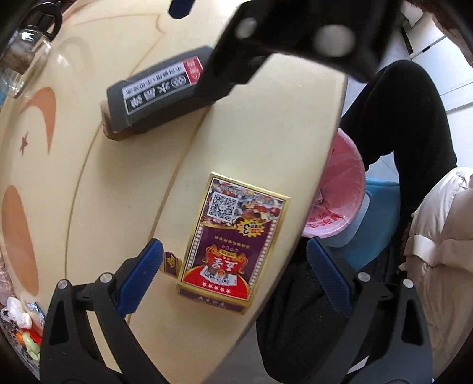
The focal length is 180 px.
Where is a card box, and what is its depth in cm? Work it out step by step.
Location: (236, 239)
Opposite edges: (194, 232), (267, 256)
Apparent span = √((267 − 194)² + (256 − 232)²) = 77 px
Real span ≈ 5.3 cm
Depth = focal length × real span / apparent span = 180 × 5.3 / 77 = 12.4 cm
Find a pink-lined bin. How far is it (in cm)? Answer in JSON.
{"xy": [344, 189], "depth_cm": 41.6}
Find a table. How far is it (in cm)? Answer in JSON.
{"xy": [260, 124], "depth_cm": 14.7}
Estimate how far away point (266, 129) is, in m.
0.148
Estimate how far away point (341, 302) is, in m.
0.064
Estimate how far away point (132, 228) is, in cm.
13.8
